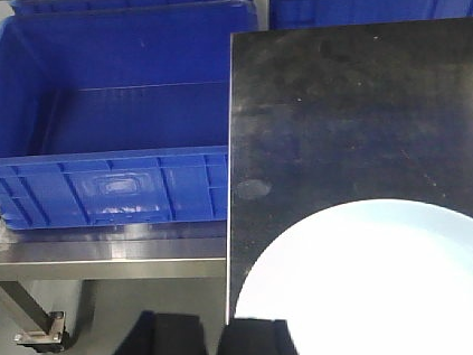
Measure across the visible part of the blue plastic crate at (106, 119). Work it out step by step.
Real span ≈ 35.3 cm
Edge pixels: (101, 12), (112, 223)
Span in the image = √((112 - 101)² + (223 - 12)²) = 211 px
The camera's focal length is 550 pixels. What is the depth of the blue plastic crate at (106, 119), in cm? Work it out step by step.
Distance from the camera = focal length · real span / span in the image = 550 · 35.3 / 211 = 92.0 cm
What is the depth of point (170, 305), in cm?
123.9
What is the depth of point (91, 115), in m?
1.022
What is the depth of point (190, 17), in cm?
91.3
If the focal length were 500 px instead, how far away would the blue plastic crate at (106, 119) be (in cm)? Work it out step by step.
Distance from the camera = focal length · real span / span in the image = 500 · 35.3 / 211 = 83.6 cm
